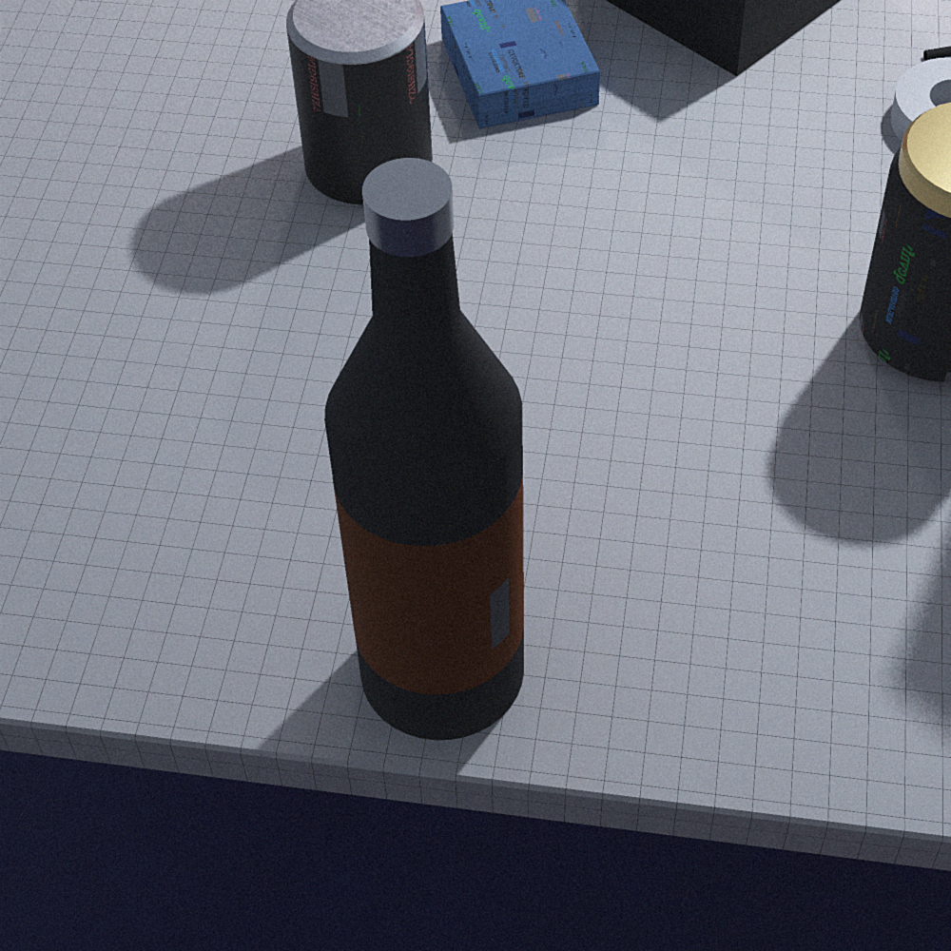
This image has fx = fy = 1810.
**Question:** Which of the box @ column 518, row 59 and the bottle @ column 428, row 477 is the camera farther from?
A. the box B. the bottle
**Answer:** A

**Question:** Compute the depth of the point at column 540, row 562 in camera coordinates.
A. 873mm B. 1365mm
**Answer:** A

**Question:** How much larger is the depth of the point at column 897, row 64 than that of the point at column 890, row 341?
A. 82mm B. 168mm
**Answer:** B

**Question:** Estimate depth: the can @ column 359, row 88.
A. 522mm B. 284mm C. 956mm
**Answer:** C

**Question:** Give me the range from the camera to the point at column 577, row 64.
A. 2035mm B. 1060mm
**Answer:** B

